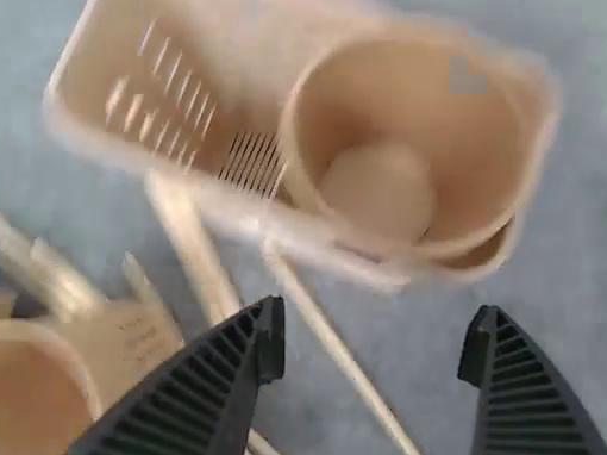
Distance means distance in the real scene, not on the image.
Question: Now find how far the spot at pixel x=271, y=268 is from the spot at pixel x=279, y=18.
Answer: 15.8 cm

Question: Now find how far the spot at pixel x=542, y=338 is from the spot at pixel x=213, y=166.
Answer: 21.3 cm

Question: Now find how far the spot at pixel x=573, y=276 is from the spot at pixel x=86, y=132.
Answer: 26.9 cm

